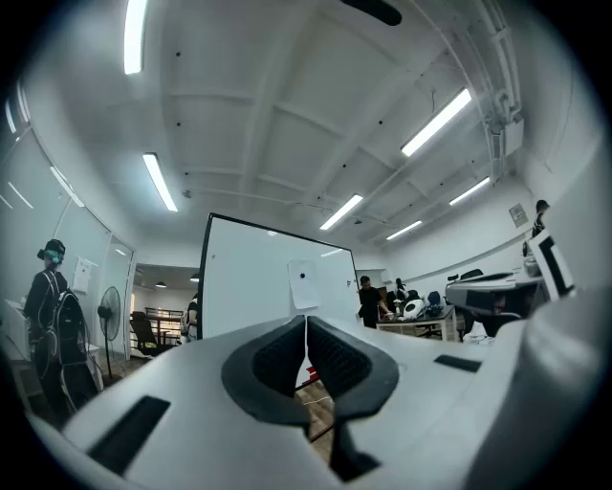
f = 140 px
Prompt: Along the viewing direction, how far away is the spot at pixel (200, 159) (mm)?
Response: 2287 millimetres

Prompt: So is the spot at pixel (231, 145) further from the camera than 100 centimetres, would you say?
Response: yes

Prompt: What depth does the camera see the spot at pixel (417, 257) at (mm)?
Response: 5016 millimetres

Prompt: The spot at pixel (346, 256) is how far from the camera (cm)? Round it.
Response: 137 centimetres

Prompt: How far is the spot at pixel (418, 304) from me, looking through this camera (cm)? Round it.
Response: 201 centimetres

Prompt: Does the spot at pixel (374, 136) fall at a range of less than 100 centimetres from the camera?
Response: no

